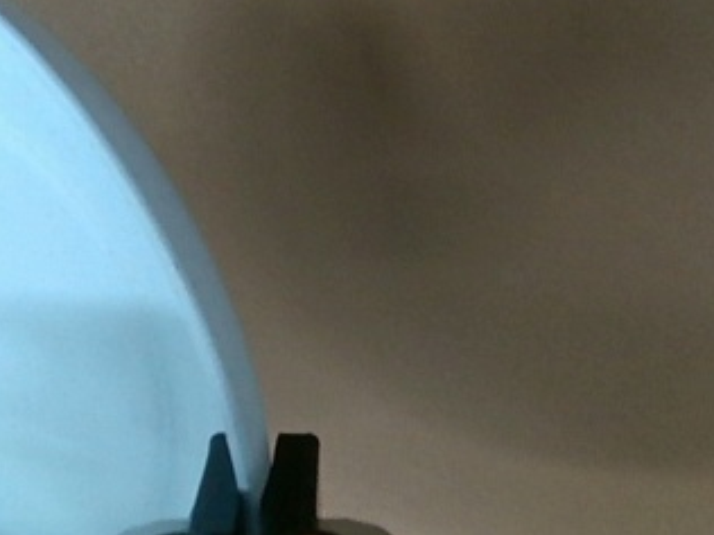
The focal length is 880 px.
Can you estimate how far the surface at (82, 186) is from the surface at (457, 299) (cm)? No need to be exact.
about 15 centimeters
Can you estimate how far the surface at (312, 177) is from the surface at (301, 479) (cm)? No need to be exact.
about 16 centimeters
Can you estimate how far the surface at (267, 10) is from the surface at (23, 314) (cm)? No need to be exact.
about 12 centimeters
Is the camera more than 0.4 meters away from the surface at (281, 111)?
no
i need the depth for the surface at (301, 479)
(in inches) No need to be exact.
about 6 inches
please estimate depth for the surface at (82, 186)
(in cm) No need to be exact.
about 17 centimeters
